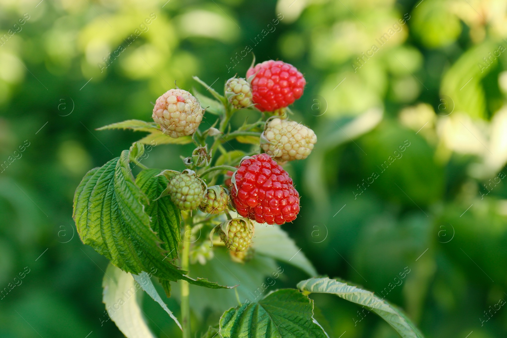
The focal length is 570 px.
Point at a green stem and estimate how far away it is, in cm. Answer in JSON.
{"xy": [218, 169], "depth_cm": 16.5}
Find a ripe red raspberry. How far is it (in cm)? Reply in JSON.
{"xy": [265, 191], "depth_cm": 15.9}
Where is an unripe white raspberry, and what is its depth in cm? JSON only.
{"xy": [288, 140], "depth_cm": 16.8}
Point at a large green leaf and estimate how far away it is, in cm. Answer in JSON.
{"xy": [121, 222], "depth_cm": 14.9}
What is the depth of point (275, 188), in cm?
16.2
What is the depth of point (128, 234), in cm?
14.8
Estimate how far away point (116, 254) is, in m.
0.15
